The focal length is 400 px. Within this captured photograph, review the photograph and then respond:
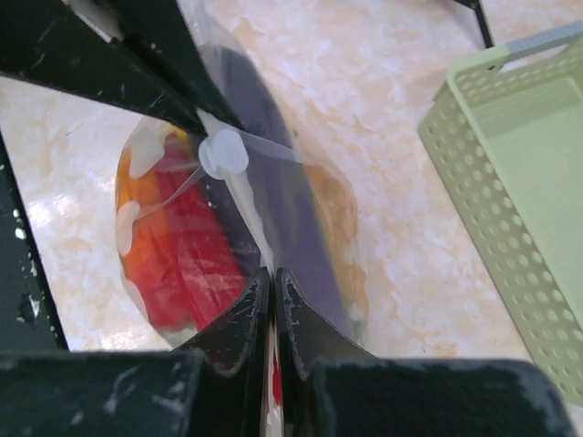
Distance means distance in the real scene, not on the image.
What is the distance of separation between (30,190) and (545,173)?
475 mm

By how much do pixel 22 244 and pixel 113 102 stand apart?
0.906 ft

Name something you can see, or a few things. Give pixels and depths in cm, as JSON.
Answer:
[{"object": "dark purple eggplant", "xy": [285, 218], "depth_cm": 15.8}]

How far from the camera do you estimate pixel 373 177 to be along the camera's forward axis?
368 millimetres

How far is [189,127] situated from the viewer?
0.444 ft

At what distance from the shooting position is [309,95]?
383 mm

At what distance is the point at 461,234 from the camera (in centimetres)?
36.2

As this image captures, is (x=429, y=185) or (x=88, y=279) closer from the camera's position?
(x=88, y=279)

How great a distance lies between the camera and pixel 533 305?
309mm

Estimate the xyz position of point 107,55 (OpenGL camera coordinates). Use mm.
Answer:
(-45, 40, -96)

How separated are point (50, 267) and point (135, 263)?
0.181 m

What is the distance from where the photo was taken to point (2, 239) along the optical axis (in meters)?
0.316

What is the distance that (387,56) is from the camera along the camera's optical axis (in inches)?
15.93

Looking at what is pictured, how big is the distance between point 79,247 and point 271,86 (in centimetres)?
22.6

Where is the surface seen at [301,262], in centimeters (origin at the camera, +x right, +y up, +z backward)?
(0.4, -1.8, -16.0)

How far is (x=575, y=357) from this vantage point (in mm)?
287

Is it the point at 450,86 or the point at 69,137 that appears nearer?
the point at 450,86
